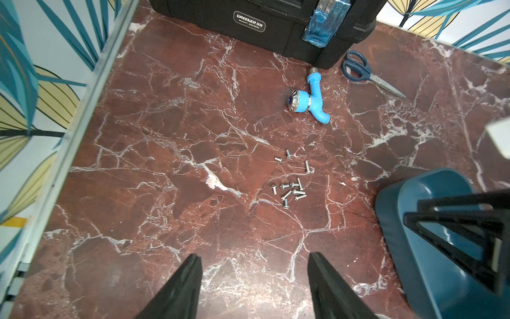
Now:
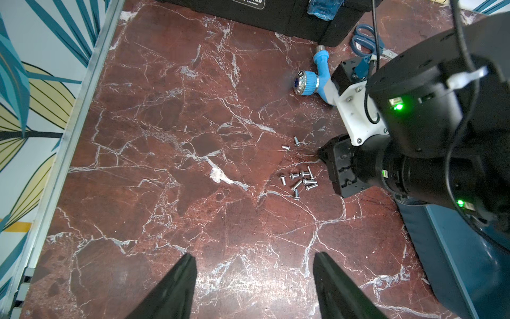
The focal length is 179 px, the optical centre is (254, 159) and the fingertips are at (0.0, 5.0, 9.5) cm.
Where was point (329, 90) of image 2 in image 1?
[320, 108]
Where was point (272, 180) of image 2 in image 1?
[264, 189]
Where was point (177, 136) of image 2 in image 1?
[176, 143]
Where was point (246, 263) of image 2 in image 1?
[235, 267]
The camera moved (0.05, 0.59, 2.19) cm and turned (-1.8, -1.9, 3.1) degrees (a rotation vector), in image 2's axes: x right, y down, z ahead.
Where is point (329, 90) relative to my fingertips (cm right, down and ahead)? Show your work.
Match in image 1: (320, 108)
Lens distortion: small, but non-square pixels can throw off triangulation
Estimated depth ≈ 23.5 cm
Right of the camera ≈ 9.9 cm
Down from the camera ≈ -8.5 cm
From the fingertips = (right, down, depth) - fingertips = (9.9, -8.5, 23.5) - (0.0, 5.0, 9.5) = (9.9, -13.5, 14.0) cm
Would closing now pinch that exact spot? no
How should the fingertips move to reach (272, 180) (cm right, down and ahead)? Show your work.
Match in image 1: (264, 189)
Lens distortion: small
With the camera's turn undone = (264, 189) rotated by (1.8, 1.9, -3.1) degrees = (271, 183)
Shift in y = 183 - 180 = 3 px, too small to triangulate
Estimated depth ≈ 30.3 cm
Right of the camera ≈ 3.0 cm
Down from the camera ≈ 3.3 cm
From the fingertips = (right, down, depth) - fingertips = (3.0, 3.3, 30.3) - (0.0, 5.0, 9.5) = (3.0, -1.7, 20.8) cm
Would closing now pinch that exact spot? no
